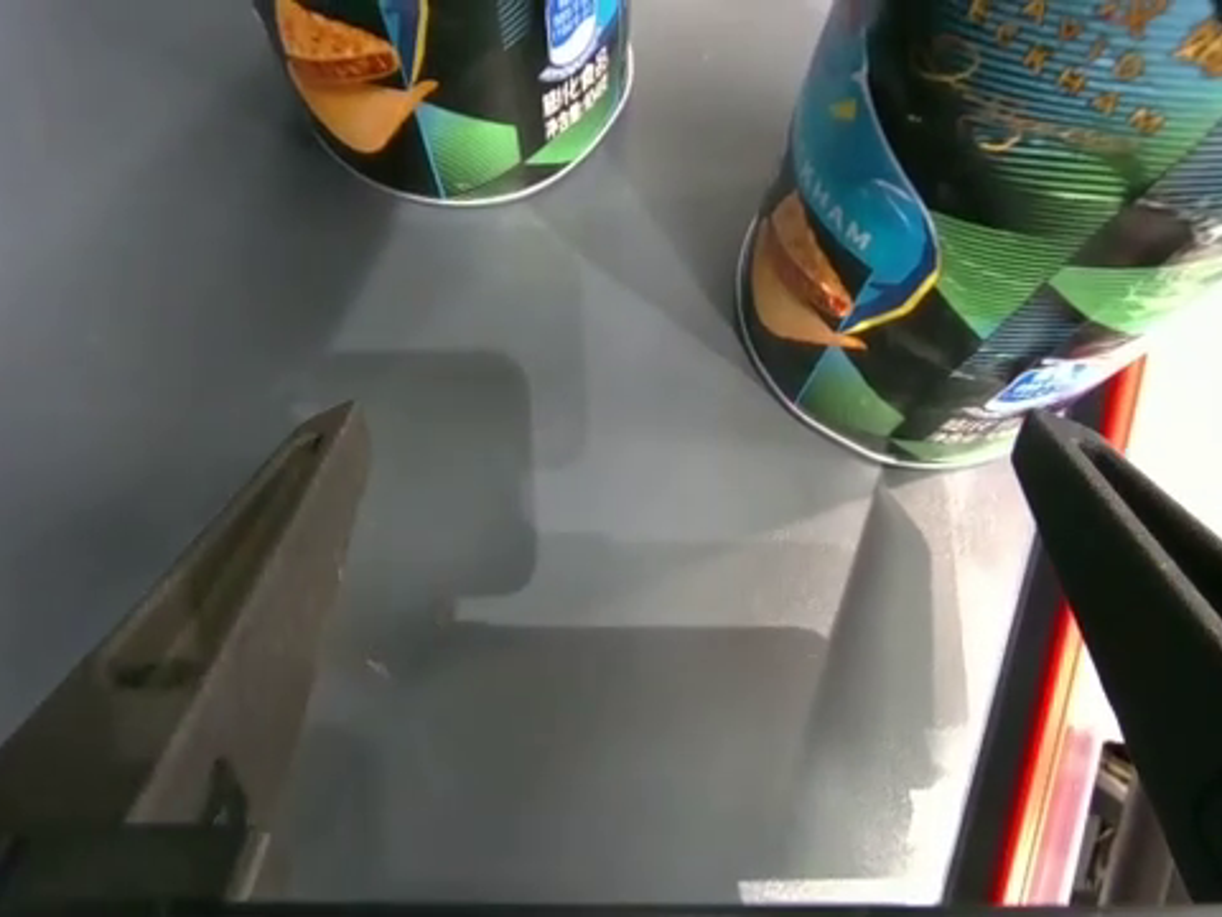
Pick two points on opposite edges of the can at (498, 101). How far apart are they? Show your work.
True size: about 5.7 cm
Opposite edges: (304, 101), (622, 101)
Size in pixels = 622 - 304 = 318 px
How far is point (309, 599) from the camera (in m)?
0.100
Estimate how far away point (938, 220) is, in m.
0.098
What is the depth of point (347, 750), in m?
0.126
